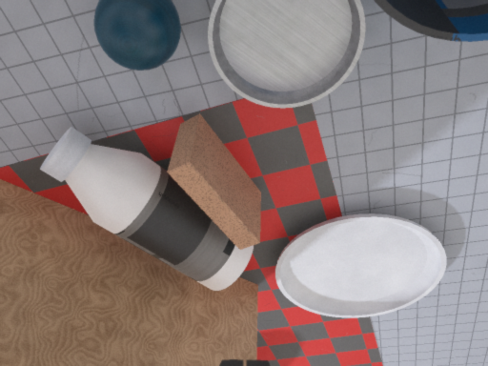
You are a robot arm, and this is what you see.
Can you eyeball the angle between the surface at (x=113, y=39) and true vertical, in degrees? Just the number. 70
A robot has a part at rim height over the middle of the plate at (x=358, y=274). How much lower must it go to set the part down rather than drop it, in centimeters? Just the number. 0.8
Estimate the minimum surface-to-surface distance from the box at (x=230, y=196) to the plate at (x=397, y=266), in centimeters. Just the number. 4.5
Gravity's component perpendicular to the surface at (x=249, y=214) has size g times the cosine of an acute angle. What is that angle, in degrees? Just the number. 90
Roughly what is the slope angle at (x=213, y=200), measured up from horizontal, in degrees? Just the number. 1
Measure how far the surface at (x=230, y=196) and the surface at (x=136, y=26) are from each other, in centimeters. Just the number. 10.6
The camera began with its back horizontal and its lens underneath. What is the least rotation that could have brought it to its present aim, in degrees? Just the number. 42
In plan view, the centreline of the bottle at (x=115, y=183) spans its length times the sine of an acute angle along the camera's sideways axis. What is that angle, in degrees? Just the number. 48
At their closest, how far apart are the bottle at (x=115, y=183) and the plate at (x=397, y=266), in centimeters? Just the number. 3.3
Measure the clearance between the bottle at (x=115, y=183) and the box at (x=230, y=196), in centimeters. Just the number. 0.6
